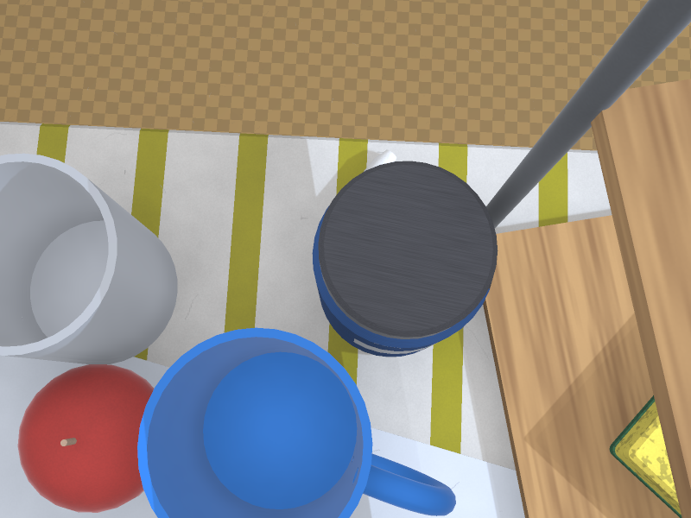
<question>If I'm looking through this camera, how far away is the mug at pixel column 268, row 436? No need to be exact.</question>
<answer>341 millimetres</answer>
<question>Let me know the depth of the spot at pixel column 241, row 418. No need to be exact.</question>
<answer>342 millimetres</answer>
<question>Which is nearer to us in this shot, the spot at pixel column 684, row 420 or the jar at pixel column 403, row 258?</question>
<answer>The spot at pixel column 684, row 420</answer>
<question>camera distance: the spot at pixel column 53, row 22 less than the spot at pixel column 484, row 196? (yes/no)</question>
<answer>No</answer>
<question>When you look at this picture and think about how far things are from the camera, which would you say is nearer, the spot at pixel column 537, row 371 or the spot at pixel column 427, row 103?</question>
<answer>The spot at pixel column 537, row 371</answer>
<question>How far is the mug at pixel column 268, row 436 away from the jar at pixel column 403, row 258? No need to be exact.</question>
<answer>128 millimetres</answer>
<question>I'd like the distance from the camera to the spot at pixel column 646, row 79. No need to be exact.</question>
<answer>1370 millimetres</answer>
